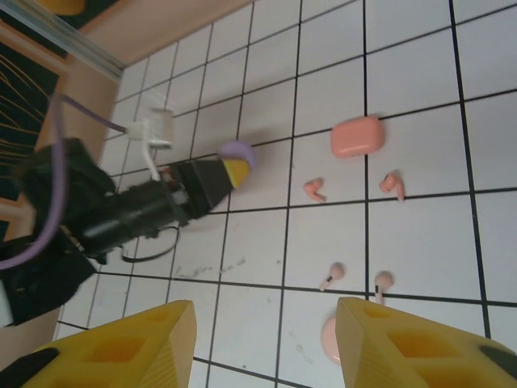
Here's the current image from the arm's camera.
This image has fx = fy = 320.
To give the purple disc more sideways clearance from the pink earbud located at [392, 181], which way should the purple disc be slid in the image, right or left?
left
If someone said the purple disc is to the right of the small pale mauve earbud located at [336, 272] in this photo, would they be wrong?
yes
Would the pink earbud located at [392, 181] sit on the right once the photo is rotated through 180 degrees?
no
